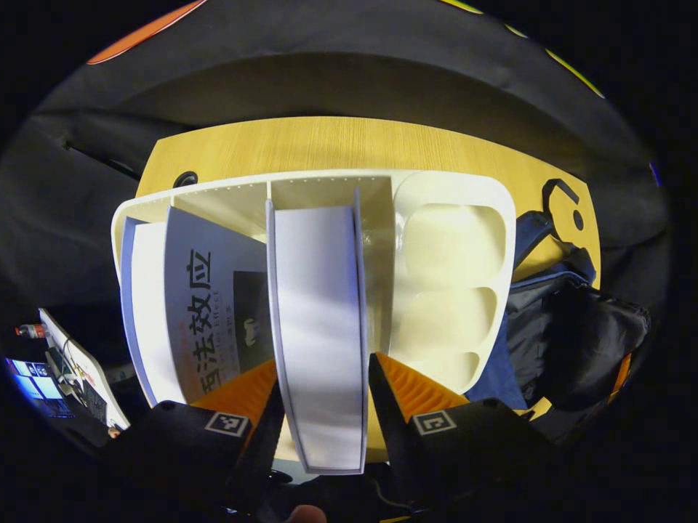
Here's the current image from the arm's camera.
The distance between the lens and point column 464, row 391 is 6.8 inches.
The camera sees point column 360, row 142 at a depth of 12.8 inches.
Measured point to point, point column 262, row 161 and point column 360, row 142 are 6.4 inches apart.
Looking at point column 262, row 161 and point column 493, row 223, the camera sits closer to point column 493, row 223.
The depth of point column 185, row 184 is 12.6 inches.
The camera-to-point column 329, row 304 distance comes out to 4.0 inches.
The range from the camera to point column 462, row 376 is 6.7 inches.
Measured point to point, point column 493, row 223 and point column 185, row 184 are 17.9 inches apart.
